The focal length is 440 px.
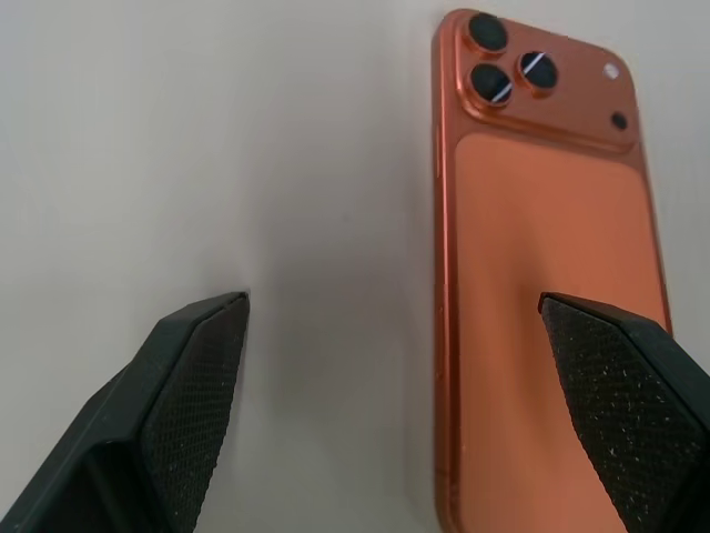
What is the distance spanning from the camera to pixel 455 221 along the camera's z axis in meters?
0.112

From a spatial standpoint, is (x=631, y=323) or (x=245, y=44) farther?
(x=245, y=44)

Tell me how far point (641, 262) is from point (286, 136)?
0.353 feet

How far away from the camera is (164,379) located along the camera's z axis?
62 mm

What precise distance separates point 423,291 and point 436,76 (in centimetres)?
6.4

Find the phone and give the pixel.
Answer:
(549, 289)

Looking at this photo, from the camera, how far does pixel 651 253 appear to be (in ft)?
0.424

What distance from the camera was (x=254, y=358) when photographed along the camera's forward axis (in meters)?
0.098

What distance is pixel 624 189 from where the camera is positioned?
0.433 feet

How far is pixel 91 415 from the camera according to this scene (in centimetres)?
5.9

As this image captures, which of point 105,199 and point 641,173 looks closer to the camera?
point 105,199

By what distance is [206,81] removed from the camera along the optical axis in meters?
0.109

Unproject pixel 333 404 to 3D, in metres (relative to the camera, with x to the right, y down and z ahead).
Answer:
(-0.005, 0.031, 0.100)

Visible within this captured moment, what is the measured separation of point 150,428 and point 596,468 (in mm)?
75

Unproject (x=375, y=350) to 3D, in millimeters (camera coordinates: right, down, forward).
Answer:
(5, 20, 105)

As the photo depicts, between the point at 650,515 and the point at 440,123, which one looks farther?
the point at 440,123

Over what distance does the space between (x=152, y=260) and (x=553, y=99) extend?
0.389ft

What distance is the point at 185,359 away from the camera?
67 millimetres
